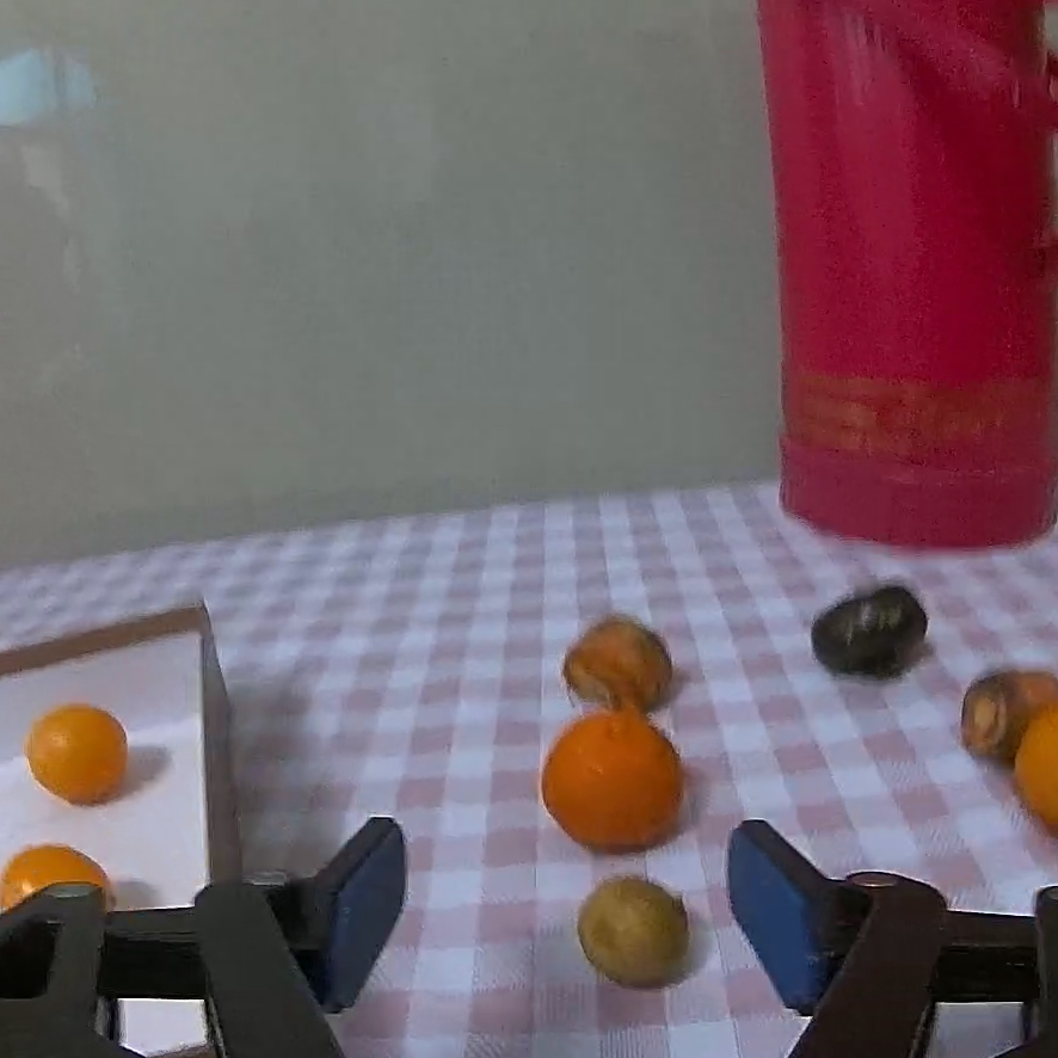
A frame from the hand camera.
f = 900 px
0.81 inches wide hole, the tangerine near x=610, y=776 pass or not -> nope
Tell me how wide the small round yellow-brown fruit near x=629, y=927 is. Answer in a sentence. -> The small round yellow-brown fruit near x=629, y=927 is approximately 1.0 inches in width.
So how far away from us is the tangerine near x=610, y=776 in this picture? Answer in a sentence. -> The tangerine near x=610, y=776 appears at a camera distance of 8.9 inches.
Estimate the distance that separates the small round yellow-brown fruit near x=629, y=927 and the tangerine near x=610, y=776. Answer in a sentence. -> Between the small round yellow-brown fruit near x=629, y=927 and the tangerine near x=610, y=776, the distance is 2.0 inches.
